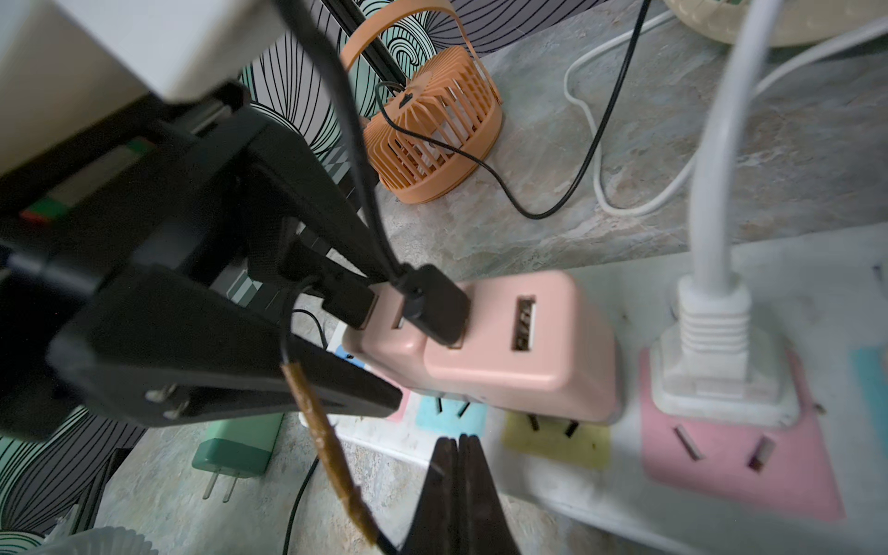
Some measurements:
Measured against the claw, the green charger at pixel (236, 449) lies left.
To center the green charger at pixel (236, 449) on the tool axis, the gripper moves 155 millimeters left and 115 millimeters down.
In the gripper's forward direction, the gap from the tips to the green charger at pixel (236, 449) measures 82 millimeters.
